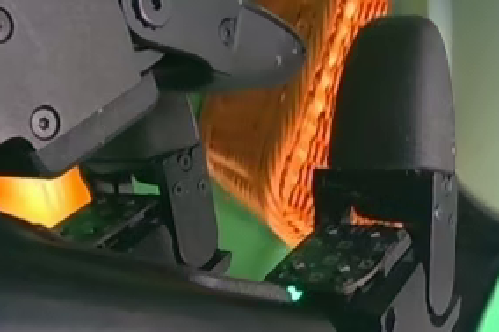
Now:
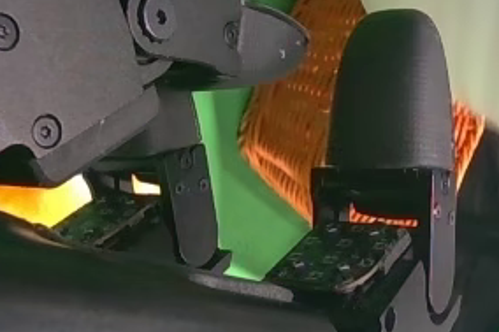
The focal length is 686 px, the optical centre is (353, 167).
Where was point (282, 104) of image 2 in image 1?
[231, 108]
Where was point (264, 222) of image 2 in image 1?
[227, 226]
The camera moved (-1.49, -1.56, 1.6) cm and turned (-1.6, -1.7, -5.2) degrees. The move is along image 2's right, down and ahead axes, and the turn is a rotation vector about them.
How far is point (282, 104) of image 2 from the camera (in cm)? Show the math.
Same point in image 1: (231, 108)
Lens distortion: small
With the camera's turn undone = (231, 108) rotated by (1.6, 1.7, 5.2) degrees = (258, 79)
Shift in y = 79 - 104 = -25 px
Pixels from centre = 79 - 167 = -88 px
Depth = (focal length * move down - pixels from centre * move ahead) / shift = (686 * (-1.56) - (-88) * 1.6) / (-25) = (-1070.16 - (-140.8)) / (-25) = -929.36 / (-25) = 37.2 cm
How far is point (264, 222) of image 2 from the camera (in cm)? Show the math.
Same point in image 1: (227, 226)
Lens distortion: small
With the camera's turn undone = (227, 226) rotated by (1.6, 1.7, 5.2) degrees = (244, 196)
Shift in y = 196 - 222 = -26 px
Pixels from centre = 196 - 167 = 29 px
Depth = (focal length * move down - pixels from centre * move ahead) / shift = (686 * (-1.56) - 29 * 1.6) / (-26) = (-1070.16 - 46.4) / (-26) = -1116.56 / (-26) = 42.9 cm
